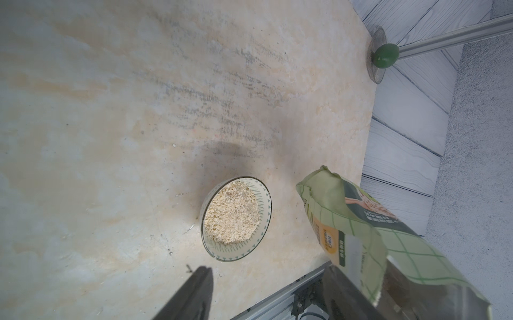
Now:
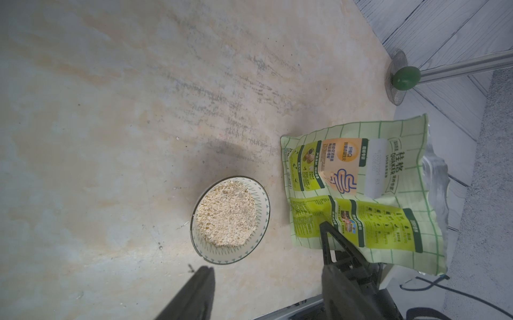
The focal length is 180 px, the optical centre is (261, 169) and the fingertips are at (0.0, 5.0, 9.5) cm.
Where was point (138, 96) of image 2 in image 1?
[129, 107]
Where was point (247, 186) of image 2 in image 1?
[248, 184]
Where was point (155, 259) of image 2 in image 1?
[167, 264]
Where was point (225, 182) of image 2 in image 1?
[228, 184]
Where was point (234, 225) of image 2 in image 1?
[241, 223]
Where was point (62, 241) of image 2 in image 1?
[74, 264]
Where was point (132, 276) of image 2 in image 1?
[147, 284]
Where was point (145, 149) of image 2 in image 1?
[143, 161]
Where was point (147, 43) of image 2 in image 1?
[130, 47]
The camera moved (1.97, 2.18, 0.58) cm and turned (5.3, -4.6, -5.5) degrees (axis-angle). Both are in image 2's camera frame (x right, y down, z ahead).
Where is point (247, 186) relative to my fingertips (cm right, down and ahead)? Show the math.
Same point in image 1: (248, 184)
Lens distortion: small
Corrected for the turn = (248, 184) rotated by (-5.3, 4.6, 5.5) degrees = (260, 200)
Shift in y = 200 - 186 = 14 px
Pixels from centre = 200 - 169 = 31 px
Depth = (focal length * move down - pixels from centre * move ahead) / shift = (180 * 2.18 - 31 * 0.58) / 14 = (392.4 - 17.98) / 14 = 374.42 / 14 = 26.7 cm
Right of the camera = (x - centre x) * depth / focal length = (247 - 261) * 26.7 / 180 = -2.1 cm
Down from the camera = (y - centre y) * depth / focal length = (186 - 169) * 26.7 / 180 = 2.5 cm
Offset = (right, down, depth) - fingertips = (-2.1, 2.5, 26.7) - (0.0, 5.0, 9.5) = (-2.1, -2.5, 17.2) cm
Would closing now pinch that exact spot? no
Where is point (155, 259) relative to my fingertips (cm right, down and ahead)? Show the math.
Same point in image 1: (167, 264)
Lens distortion: small, but non-square pixels can throw off triangulation
Depth by eye: about 24.6 cm
Right of the camera: about -14.7 cm
Down from the camera: about 11.5 cm
Offset = (right, down, depth) - fingertips = (-14.7, 11.5, 24.6) - (0.0, 5.0, 9.5) = (-14.7, 6.5, 15.1) cm
Would closing now pinch that exact spot? no
